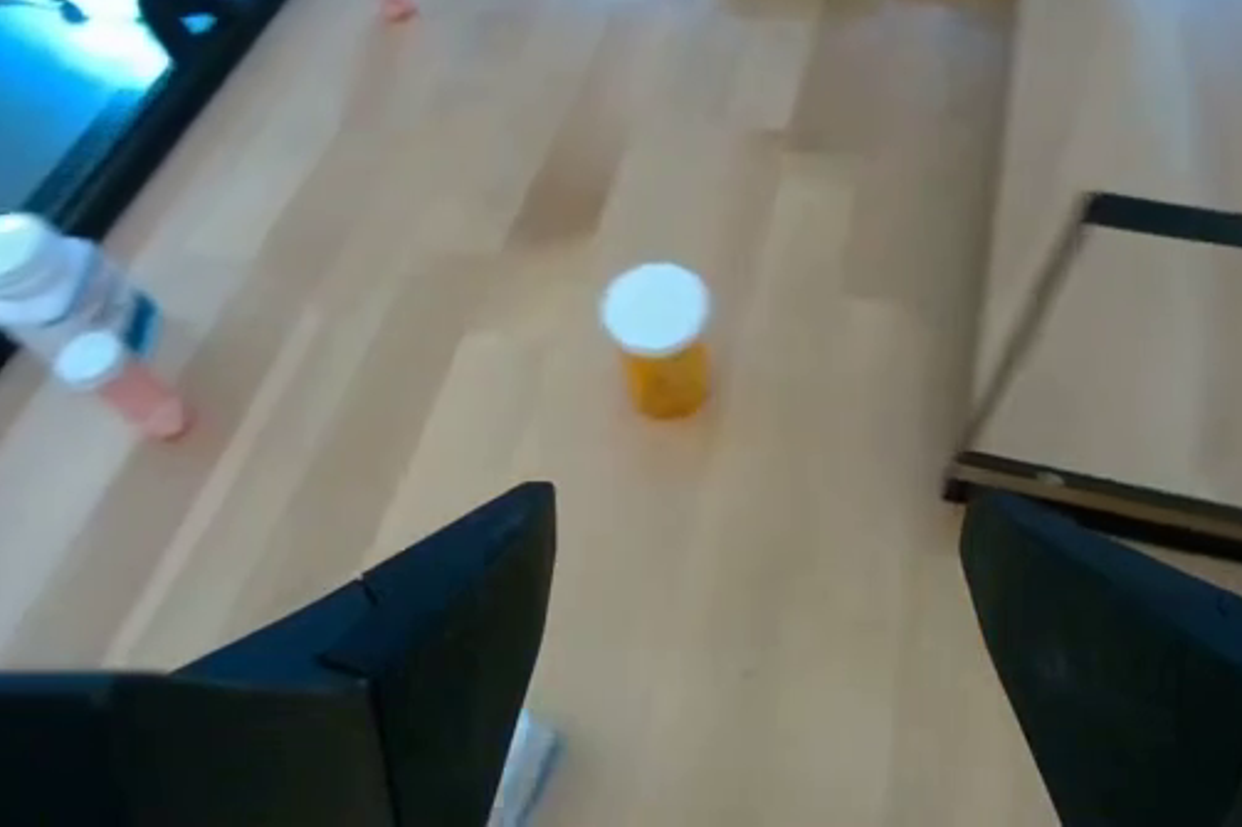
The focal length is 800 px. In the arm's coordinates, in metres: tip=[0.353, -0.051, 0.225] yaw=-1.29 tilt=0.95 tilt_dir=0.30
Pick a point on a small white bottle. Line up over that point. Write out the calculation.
Small white bottle: at (43, 275)
Where the gripper would land: (734, 788)
Gap right in the picture ≈ -0.307 m
Gap up in the picture ≈ 0.201 m
Picture right, in the arm's axes = (cos(yaw), sin(yaw)) = (cos(-1.29), sin(-1.29)) = (0.277, -0.961)
Picture up, in the arm's axes = (-sin(yaw), cos(yaw)) = (0.961, 0.277)
Move = gap right × picture right + gap up × picture up = -0.307 × (0.277, -0.961) + 0.201 × (0.961, 0.277) = (0.108, 0.351) m
New position = tip + move = (0.353, -0.051) + (0.108, 0.351) = (0.461, 0.300) m
Length of the move = √(0.108² + 0.351²) = 0.367 m
Lined up before moving (within 0.02 m)? 0.367 ≥ 0.02, so no
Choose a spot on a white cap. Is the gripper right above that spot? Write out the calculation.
White cap: at (658, 295)
Where the gripper would land: (734, 788)
Gap right in the picture ≈ -0.027 m
Gap up in the picture ≈ 0.180 m
Picture right, in the arm's axes = (cos(yaw), sin(yaw)) = (cos(-1.29), sin(-1.29)) = (0.277, -0.961)
Picture up, in the arm's axes = (-sin(yaw), cos(yaw)) = (0.961, 0.277)
Move = gap right × picture right + gap up × picture up = -0.027 × (0.277, -0.961) + 0.180 × (0.961, 0.277) = (0.166, 0.076) m
New position = tip + move = (0.353, -0.051) + (0.166, 0.076) = (0.519, 0.025) m
Length of the move = √(0.166² + 0.076²) = 0.183 m
Lined up (within 0.02 m)? 0.183 ≥ 0.02, so no
